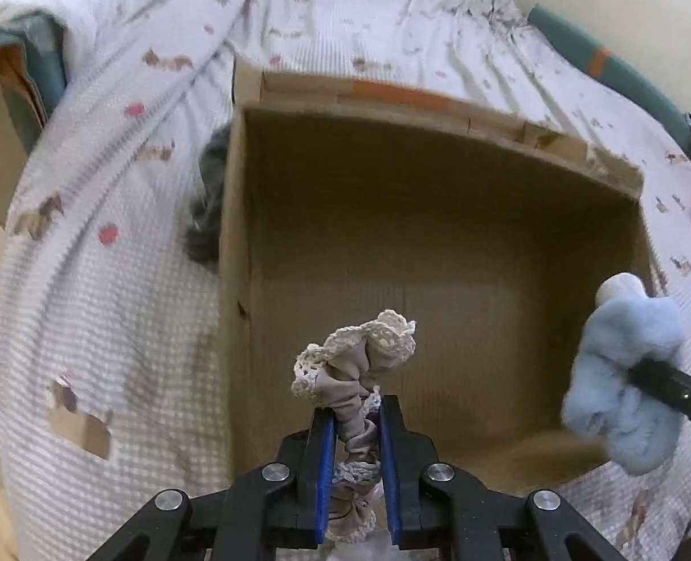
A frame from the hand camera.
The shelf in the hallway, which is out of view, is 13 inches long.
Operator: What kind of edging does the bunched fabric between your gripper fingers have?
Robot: Cream, lacy, scalloped trim
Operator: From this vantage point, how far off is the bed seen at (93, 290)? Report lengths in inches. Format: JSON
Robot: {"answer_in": 9.0}
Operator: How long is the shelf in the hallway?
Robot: The shelf in the hallway is 13 inches long.
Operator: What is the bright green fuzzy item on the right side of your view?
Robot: The fuzzy item on the right is light blue, not bright green, and it looks like a piece of soft, plush fabric.
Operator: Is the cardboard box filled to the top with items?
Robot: No, the inside of the box looks mostly empty.
